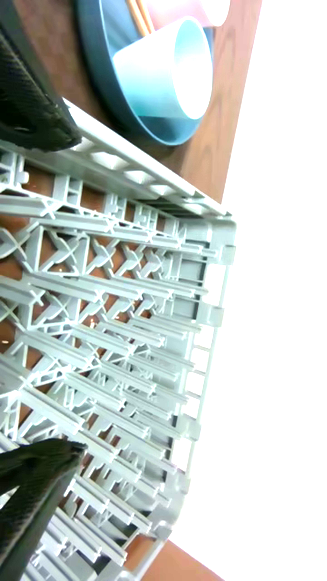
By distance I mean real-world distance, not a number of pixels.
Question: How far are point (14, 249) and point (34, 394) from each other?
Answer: 0.132 meters

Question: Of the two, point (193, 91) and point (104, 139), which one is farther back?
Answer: point (193, 91)

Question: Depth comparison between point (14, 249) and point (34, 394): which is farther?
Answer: point (34, 394)

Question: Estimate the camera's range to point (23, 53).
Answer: 0.062 meters

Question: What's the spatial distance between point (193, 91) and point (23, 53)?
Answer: 0.292 meters

